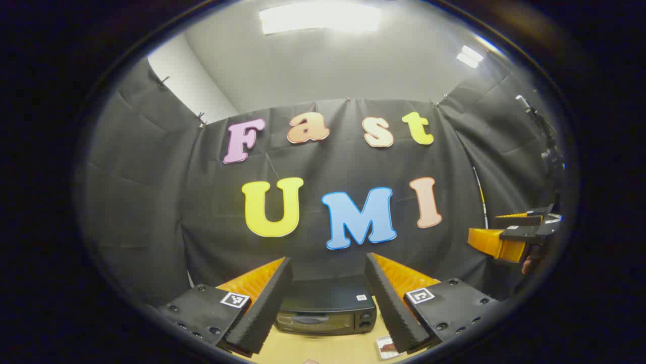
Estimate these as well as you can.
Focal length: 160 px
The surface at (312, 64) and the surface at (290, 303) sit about 2.5 m from each other.
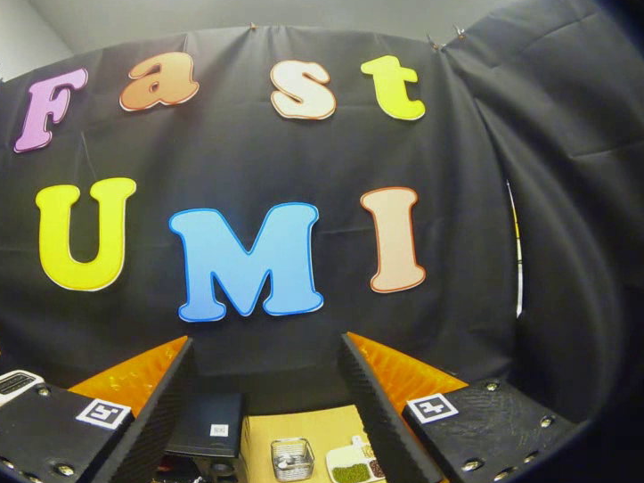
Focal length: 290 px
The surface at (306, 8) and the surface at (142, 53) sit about 1.0 m from each other.
